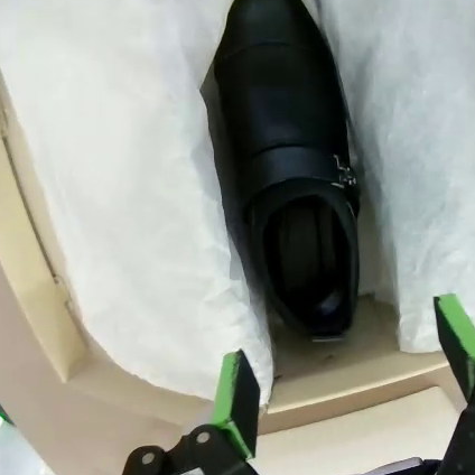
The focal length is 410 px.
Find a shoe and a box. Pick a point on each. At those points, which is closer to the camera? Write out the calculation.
Shoe: pixel (276, 74), depth ≈ 22.5 cm
Box: pixel (328, 381), depth ≈ 27.2 cm
Comparison: 22.5 < 27.2
Closer to the camera: shoe
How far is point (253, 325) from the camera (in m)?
0.253
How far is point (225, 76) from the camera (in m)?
0.232
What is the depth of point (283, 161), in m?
0.226
